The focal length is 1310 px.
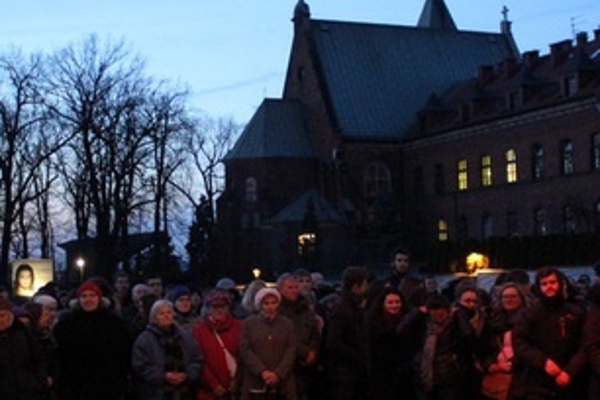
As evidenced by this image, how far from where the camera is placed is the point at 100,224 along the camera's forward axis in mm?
64505

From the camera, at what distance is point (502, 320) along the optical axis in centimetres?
1266

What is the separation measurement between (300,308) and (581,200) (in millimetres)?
57151

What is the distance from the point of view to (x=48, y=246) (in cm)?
7667

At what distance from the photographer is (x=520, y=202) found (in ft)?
246

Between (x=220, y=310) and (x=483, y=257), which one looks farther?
(x=483, y=257)

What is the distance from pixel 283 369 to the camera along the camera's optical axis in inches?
508

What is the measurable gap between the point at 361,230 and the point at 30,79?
24.7m

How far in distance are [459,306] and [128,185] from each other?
5411 cm

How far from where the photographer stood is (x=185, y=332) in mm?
13213

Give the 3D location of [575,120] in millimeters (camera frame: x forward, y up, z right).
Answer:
(70053, 4244, 14629)

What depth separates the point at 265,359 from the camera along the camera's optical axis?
12947 mm

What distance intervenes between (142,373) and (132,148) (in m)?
52.6

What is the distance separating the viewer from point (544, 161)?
73.1 meters

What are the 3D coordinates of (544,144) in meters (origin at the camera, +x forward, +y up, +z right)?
(72.88, 3.11, 13.48)

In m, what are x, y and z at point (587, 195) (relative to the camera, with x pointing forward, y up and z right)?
(68.61, 0.28, 14.89)

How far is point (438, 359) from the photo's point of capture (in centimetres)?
1248

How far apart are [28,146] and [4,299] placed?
54.9 m

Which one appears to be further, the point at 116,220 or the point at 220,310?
the point at 116,220

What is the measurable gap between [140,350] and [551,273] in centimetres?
407
